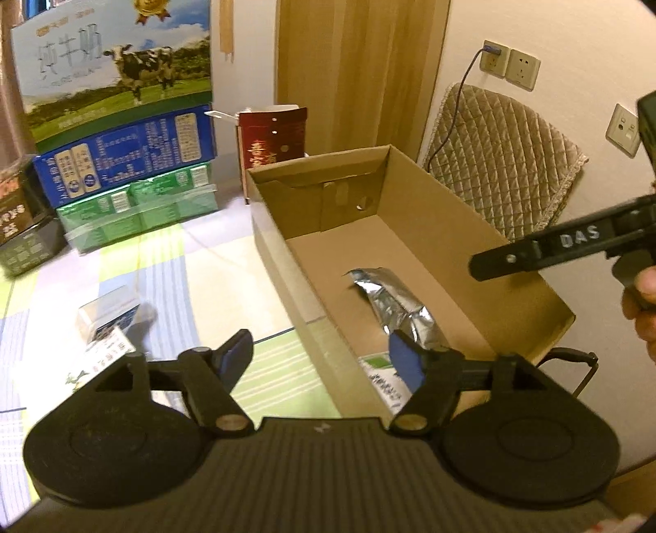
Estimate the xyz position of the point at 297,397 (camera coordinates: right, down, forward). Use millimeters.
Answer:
(-26, 142, 296)

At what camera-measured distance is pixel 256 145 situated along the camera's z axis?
42.4 cm

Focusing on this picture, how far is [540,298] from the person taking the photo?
0.836 feet

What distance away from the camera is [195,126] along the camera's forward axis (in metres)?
0.375

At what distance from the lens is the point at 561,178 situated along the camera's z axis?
1.607 ft

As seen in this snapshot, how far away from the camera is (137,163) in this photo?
36.6cm

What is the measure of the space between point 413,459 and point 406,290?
0.288 metres

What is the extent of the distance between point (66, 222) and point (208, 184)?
0.245 m

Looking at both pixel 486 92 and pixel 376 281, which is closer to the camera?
pixel 376 281

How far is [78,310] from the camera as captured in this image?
9.48 inches

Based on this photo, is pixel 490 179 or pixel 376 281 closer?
pixel 376 281

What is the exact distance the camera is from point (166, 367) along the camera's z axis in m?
0.086

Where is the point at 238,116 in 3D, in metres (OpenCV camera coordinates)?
(-0.116, -0.202, 0.382)

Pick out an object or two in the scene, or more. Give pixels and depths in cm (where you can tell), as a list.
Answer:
- dark red box [273, 137]: 41.6 cm
- silver foil pouch [404, 305]: 30.6 cm
- open cardboard box [431, 192]: 37.1 cm
- paper leaflet [103, 361]

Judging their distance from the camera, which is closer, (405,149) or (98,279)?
(98,279)

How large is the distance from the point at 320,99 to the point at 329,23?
0.620 feet

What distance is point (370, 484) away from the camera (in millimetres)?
43

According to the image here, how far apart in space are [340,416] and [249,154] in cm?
37.6
